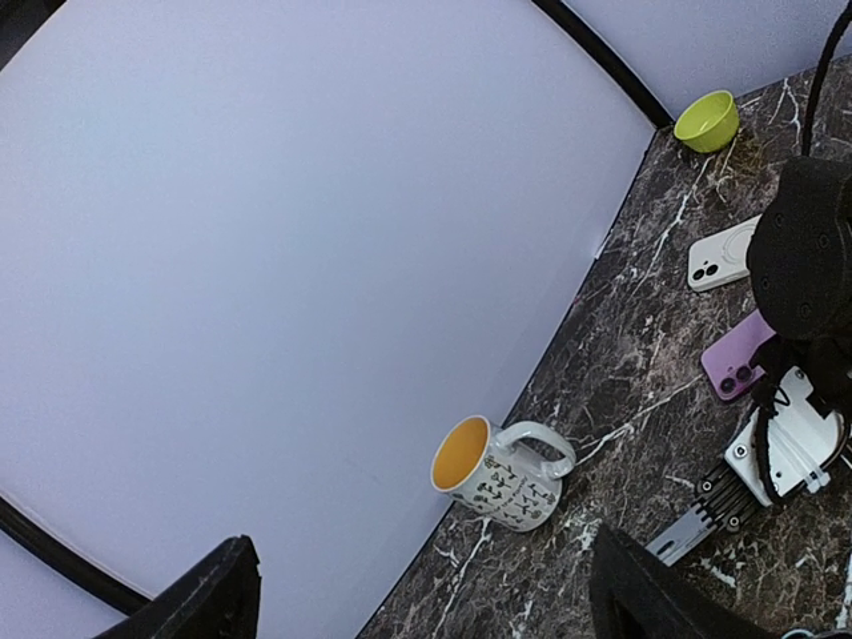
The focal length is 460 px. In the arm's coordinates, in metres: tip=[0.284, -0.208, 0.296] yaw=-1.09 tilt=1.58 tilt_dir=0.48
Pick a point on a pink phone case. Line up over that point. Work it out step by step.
Pink phone case: pixel (726, 358)
Where the gripper would land: below the picture
Offset right in the picture ~ 0.114 m
Offset up in the picture ~ 0.252 m
Picture right, in the arm's axes = (cos(yaw), sin(yaw)) = (cos(-1.09), sin(-1.09)) = (0.462, -0.887)
Picture up, in the arm's axes = (-sin(yaw), cos(yaw)) = (0.887, 0.462)
Move = offset right * picture right + offset up * picture up = 0.114 * (0.462, -0.887) + 0.252 * (0.887, 0.462) = (0.276, 0.015) m
New position = tip + move = (0.284, -0.208) + (0.276, 0.015) = (0.560, -0.193) m
Length of the move = sqrt(0.276**2 + 0.015**2) = 0.276 m
Lined up already (within 0.02 m)? 0.276 >= 0.02, so no
